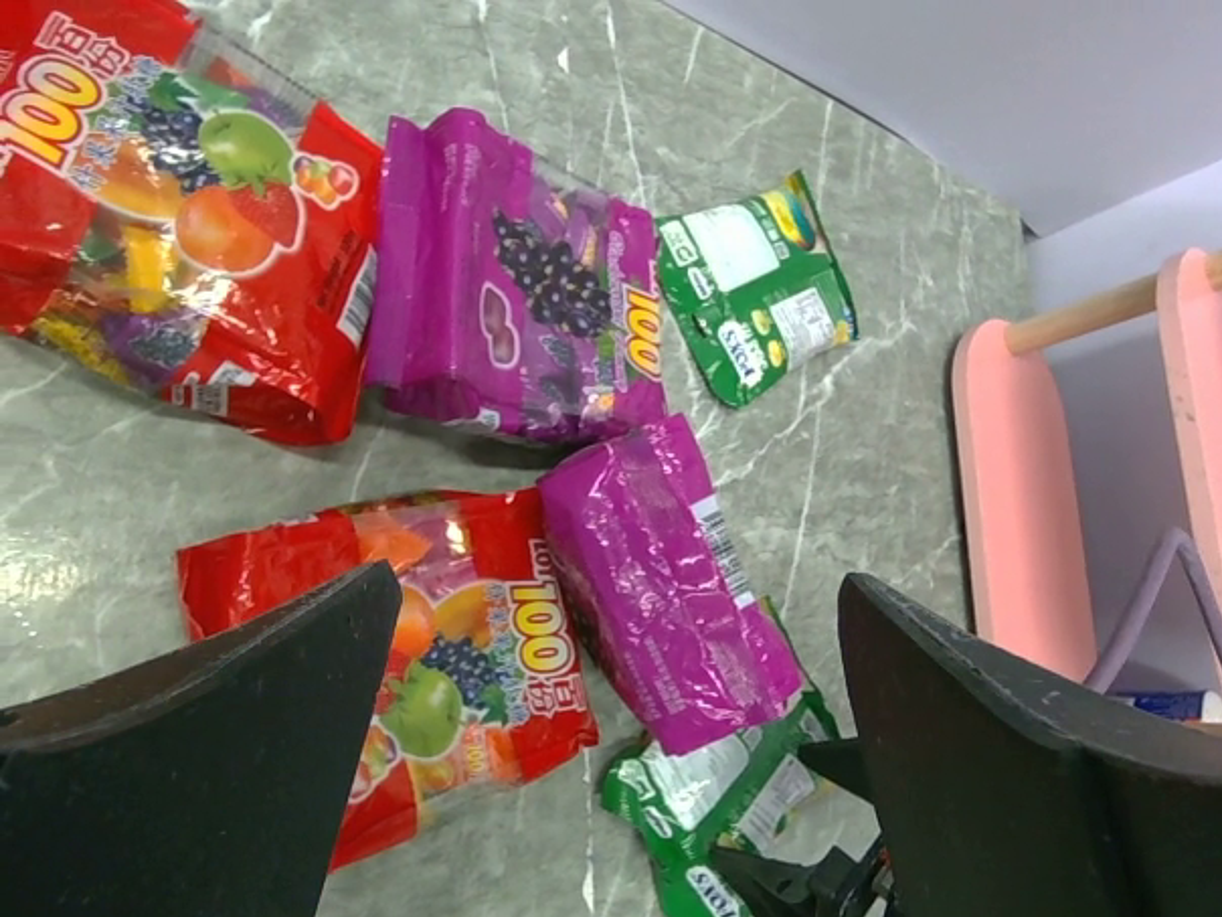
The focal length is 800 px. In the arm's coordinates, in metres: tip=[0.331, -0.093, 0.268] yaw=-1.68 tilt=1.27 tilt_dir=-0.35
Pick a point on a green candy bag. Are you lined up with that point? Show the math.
Green candy bag: pixel (753, 282)
Where the gripper would land if lowered vertically: (279, 665)
Gap right in the picture ≈ 0.259 m
Gap up in the picture ≈ 0.271 m
Picture right, in the arm's axes = (cos(yaw), sin(yaw)) = (cos(-1.68), sin(-1.68)) = (-0.109, -0.994)
Picture up, in the arm's axes = (-sin(yaw), cos(yaw)) = (0.994, -0.109)
Move = gap right × picture right + gap up × picture up = 0.259 × (-0.109, -0.994) + 0.271 × (0.994, -0.109) = (0.241, -0.287) m
Goal = tip + move = (0.331, -0.093) + (0.241, -0.287) = (0.572, -0.380) m
Distance to move = √(0.241² + (-0.287)²) = 0.375 m
Lined up (within 0.02 m)? 0.375 ≥ 0.02, so no
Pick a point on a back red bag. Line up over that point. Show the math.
Back red bag: pixel (191, 203)
Where the gripper would land if lowered vertically: (279, 665)
Gap right in the picture ≈ -0.072 m
Gap up in the picture ≈ 0.162 m
Picture right, in the arm's axes = (cos(yaw), sin(yaw)) = (cos(-1.68), sin(-1.68)) = (-0.109, -0.994)
Picture up, in the arm's axes = (-sin(yaw), cos(yaw)) = (0.994, -0.109)
Move = gap right × picture right + gap up × picture up = -0.072 × (-0.109, -0.994) + 0.162 × (0.994, -0.109) = (0.169, 0.054) m
Goal = tip + move = (0.331, -0.093) + (0.169, 0.054) = (0.500, -0.039) m
Distance to move = √(0.169² + 0.054²) = 0.177 m
Already lined up (within 0.02 m)? 0.177 ≥ 0.02, so no
